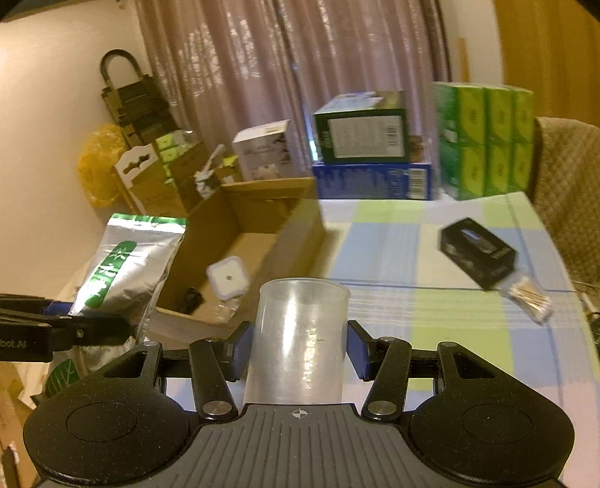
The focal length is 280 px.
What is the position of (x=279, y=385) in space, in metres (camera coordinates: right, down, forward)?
(-0.009, 0.055, 0.113)

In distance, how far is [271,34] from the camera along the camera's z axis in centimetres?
119.1

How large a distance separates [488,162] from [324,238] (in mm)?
423

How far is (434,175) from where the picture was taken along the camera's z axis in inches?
25.14

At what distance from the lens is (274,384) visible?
114 mm

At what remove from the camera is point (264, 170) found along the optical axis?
69.1 centimetres

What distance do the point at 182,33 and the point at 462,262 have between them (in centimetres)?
202.4

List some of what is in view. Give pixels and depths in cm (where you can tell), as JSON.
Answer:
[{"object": "counter", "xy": [450, 308], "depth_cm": 36.9}, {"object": "clear plastic cup", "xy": [300, 334]}]

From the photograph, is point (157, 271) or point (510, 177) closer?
point (157, 271)

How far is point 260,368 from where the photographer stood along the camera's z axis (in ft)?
0.399

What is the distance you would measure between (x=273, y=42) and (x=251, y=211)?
4.210 feet

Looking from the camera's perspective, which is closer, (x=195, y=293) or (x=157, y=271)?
(x=157, y=271)

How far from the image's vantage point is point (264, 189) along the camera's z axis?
21.27 inches

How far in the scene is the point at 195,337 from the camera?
1.022 feet

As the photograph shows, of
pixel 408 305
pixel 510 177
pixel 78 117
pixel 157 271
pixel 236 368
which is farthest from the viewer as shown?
pixel 78 117

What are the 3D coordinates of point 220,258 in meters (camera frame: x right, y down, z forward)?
(-0.167, -0.002, 0.582)

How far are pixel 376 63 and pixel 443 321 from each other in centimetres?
143.1

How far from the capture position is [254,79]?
1.438 m
